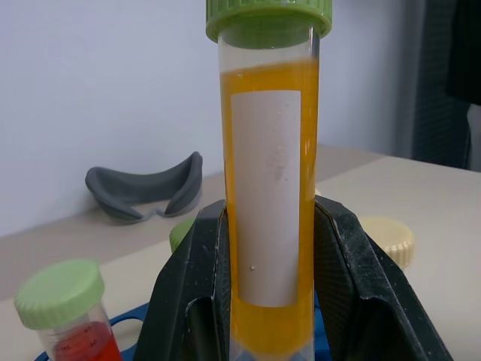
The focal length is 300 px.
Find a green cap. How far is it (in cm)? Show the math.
Pixel: (64, 291)
Endpoints: (46, 269), (75, 320)
Apparent size = √((75 - 46)² + (320 - 269)²) = 59 px
True size ≈ 2.8 cm
Distance from the camera = focal length · true size / apparent size = 300 · 2.8 / 59 = 14.2 cm
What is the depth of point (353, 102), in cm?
83.1
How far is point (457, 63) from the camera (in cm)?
77.8
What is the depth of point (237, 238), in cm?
8.1
